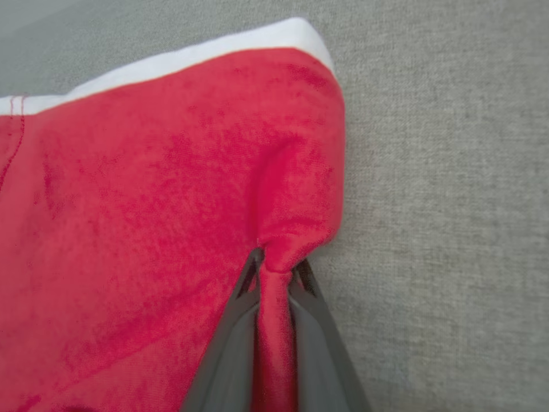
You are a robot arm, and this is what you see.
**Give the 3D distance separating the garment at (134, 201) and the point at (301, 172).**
2.7 in.

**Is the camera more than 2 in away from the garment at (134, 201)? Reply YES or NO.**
YES.

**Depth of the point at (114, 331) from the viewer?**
3.9 in.

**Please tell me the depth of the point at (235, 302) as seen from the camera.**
2.9 in.

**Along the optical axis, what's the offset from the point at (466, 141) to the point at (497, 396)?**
-1.0 in.

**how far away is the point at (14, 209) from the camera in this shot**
5.0 in.

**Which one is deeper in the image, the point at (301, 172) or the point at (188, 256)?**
The point at (188, 256).

